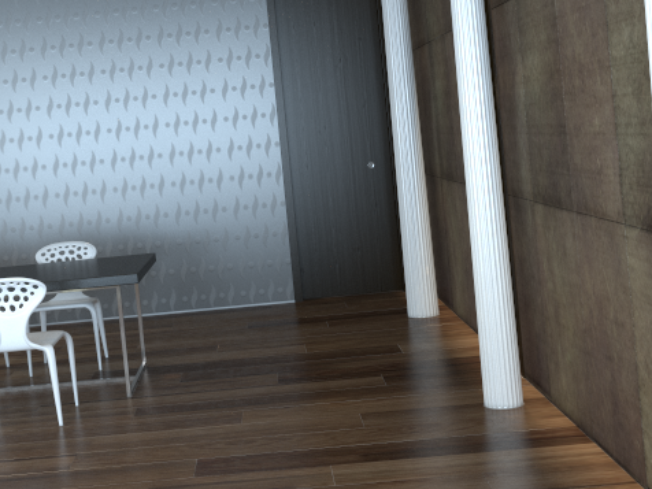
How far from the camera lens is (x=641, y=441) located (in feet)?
15.4

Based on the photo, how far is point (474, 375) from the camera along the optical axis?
694cm

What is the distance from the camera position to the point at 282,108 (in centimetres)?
1024

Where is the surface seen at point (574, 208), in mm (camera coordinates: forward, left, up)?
(5304, -1054, 156)

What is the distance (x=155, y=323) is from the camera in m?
9.85

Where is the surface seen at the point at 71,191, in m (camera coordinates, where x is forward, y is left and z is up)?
(10.22, 2.17, 0.45)

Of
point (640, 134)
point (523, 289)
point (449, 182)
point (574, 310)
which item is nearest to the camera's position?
point (640, 134)

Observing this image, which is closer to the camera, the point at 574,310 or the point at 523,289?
the point at 574,310

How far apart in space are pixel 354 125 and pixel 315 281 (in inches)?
54.2

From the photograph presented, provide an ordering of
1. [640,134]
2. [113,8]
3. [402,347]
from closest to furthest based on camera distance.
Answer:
[640,134] → [402,347] → [113,8]

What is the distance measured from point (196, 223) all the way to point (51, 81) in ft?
5.69

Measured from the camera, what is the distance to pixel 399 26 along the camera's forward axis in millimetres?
8866

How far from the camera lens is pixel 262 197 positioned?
1031 centimetres

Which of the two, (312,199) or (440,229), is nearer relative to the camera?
(440,229)

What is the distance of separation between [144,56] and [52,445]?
4821 mm

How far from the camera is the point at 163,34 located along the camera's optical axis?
10.1m

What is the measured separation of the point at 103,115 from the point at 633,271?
648cm

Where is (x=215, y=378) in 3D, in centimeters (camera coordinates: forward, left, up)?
(744, 68, -82)

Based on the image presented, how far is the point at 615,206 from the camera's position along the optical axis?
4690 millimetres

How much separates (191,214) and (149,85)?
1.15 m

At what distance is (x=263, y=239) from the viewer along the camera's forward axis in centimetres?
1035

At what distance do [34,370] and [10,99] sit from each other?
2.91 m

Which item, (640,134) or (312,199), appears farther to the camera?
(312,199)
